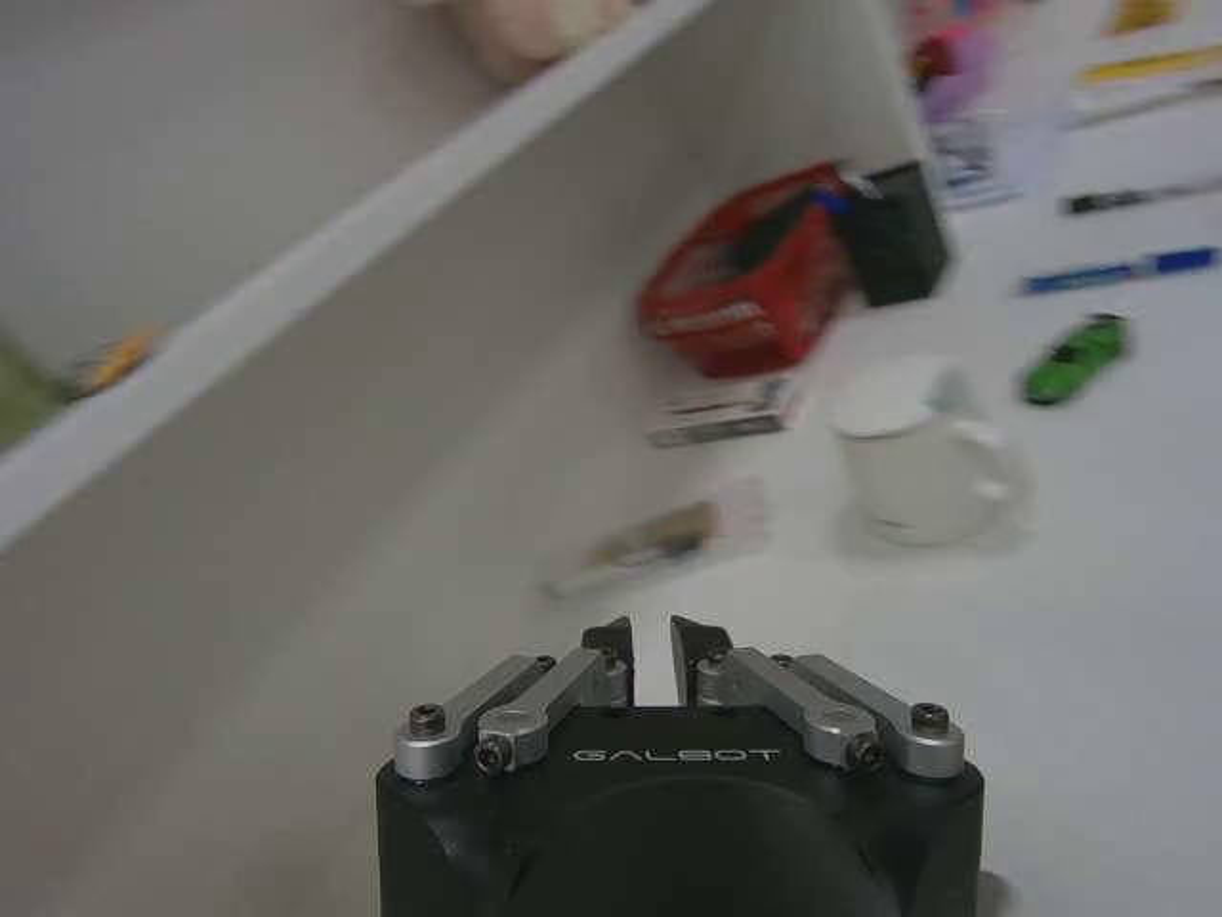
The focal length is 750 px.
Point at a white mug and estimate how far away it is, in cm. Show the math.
Location: (917, 461)
Edge pixels: (860, 373), (975, 537)
Size in the image = sqrt((975 - 860)^2 + (537 - 373)^2) = 200 px
True size: about 12.5 cm
Distance = focal length * true size / size in the image = 750 * 12.5 / 200 = 46.9 cm
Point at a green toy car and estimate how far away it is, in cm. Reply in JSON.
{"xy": [1074, 362], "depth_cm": 51.5}
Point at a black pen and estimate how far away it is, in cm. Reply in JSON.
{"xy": [1137, 197], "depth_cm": 65.7}
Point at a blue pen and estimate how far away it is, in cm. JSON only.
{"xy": [1117, 274], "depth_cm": 58.4}
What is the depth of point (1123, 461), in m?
0.451
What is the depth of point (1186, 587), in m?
0.370
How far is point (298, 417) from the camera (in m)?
0.540
